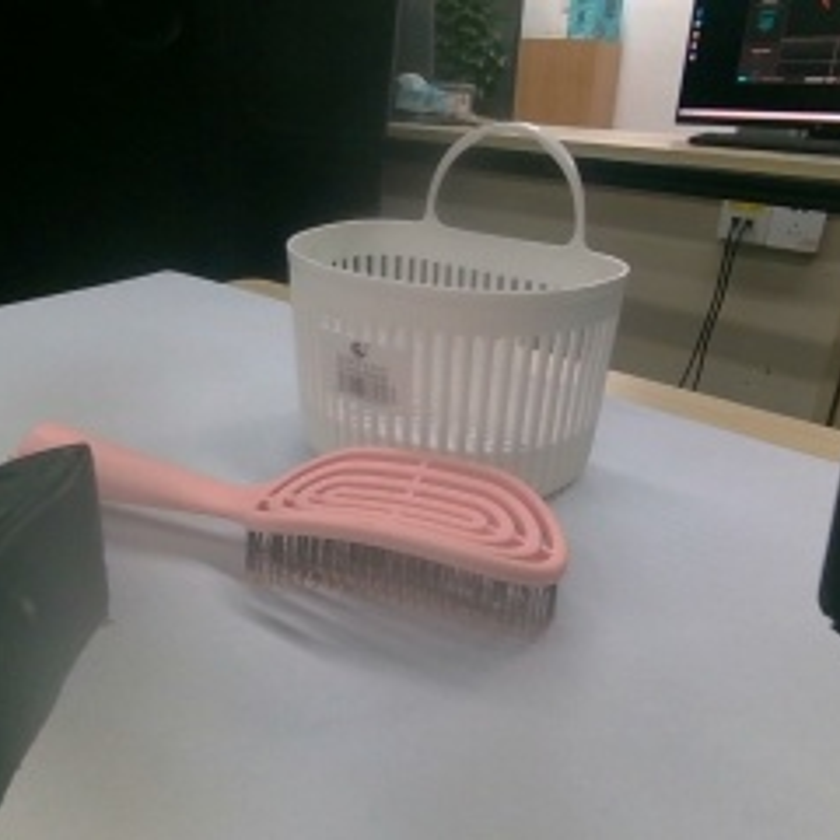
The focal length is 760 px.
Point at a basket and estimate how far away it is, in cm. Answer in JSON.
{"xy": [453, 323], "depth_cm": 29.4}
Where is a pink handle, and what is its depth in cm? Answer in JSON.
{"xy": [145, 481], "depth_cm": 29.9}
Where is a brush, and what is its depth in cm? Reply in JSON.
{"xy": [397, 526], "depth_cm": 25.1}
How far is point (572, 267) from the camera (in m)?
0.362
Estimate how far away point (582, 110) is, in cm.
397.6
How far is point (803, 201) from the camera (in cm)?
128.7
